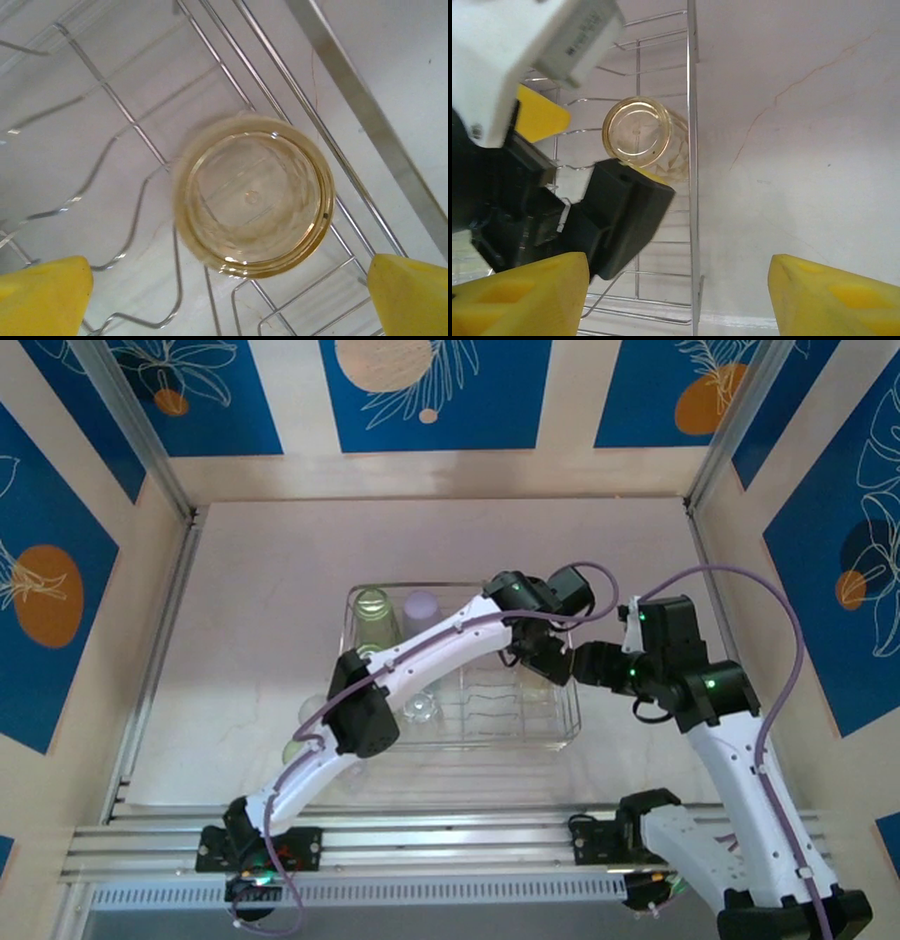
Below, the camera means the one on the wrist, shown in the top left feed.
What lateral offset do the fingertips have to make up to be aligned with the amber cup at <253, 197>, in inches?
right by 0.7 in
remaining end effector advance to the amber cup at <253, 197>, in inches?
3.9 in
